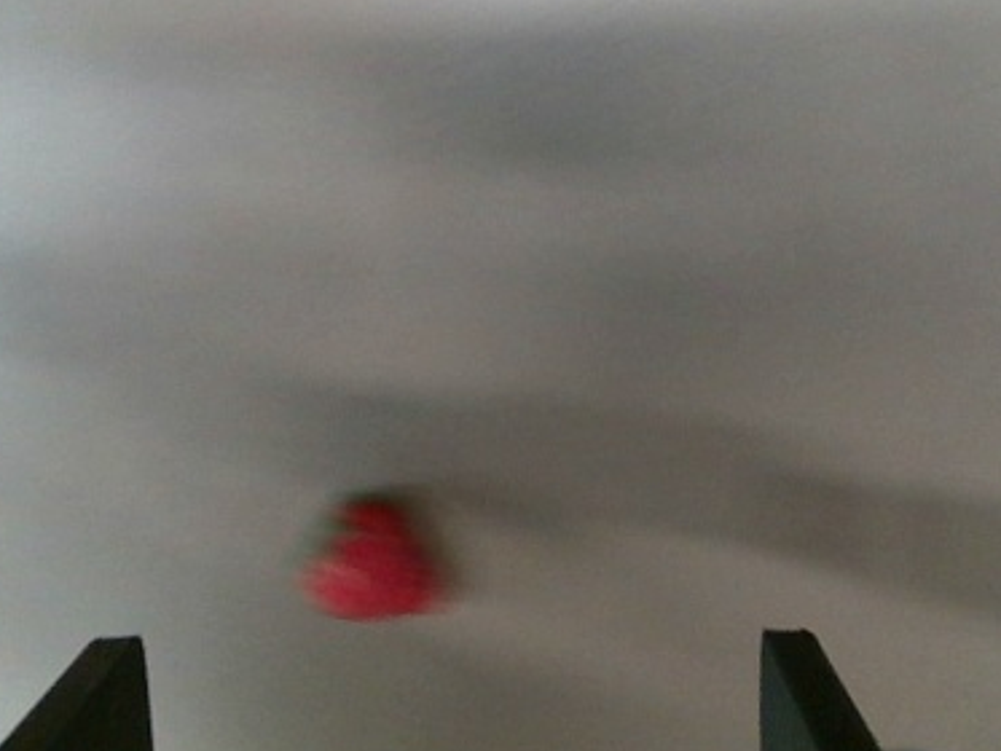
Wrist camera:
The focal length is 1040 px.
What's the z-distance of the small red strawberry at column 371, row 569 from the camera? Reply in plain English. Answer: From the lens, the small red strawberry at column 371, row 569 is about 26.7cm away.
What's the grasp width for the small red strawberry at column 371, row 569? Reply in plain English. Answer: To fit around the small red strawberry at column 371, row 569, the fingers should spread 3.2cm.
